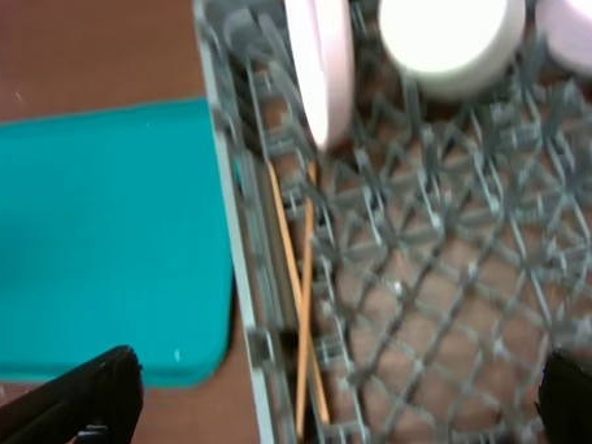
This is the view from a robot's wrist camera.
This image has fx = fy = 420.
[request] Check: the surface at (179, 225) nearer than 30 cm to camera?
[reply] no
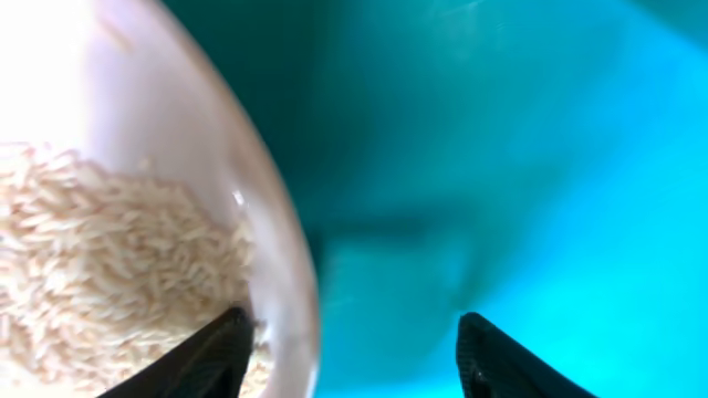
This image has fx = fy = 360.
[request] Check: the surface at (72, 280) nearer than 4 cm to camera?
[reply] no
